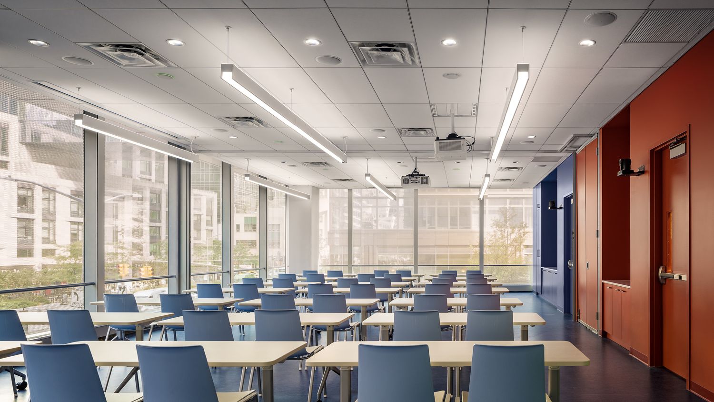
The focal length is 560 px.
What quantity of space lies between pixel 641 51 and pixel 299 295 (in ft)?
24.8

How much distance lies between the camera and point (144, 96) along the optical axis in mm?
7070

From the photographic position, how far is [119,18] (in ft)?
15.0

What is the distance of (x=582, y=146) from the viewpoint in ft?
33.2

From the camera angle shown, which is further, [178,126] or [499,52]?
[178,126]

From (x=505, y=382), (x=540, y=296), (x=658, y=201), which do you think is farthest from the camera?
(x=540, y=296)

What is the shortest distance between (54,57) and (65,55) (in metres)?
0.15

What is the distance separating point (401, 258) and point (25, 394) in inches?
504

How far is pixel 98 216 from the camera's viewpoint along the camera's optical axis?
7957 millimetres

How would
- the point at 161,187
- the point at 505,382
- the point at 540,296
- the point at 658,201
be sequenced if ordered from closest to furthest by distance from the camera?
1. the point at 505,382
2. the point at 658,201
3. the point at 161,187
4. the point at 540,296

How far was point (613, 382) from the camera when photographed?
5707 mm

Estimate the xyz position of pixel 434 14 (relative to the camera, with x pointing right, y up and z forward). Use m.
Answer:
(0.61, 1.48, 4.41)

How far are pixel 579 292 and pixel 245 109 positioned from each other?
7.07 metres

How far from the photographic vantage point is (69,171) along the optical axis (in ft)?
25.1

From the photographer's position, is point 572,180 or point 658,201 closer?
point 658,201

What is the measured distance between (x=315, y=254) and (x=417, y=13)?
43.4ft

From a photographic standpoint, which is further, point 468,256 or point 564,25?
point 468,256

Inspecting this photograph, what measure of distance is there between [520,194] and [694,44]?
12437 mm

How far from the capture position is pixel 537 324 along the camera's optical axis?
15.6 feet

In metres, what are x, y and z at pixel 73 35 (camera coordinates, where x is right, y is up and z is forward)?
(-2.55, 1.48, 4.99)

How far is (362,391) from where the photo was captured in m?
3.02

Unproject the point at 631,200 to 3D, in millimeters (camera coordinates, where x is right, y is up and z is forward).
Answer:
(3580, 3, 7242)

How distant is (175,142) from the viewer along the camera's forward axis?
1014cm
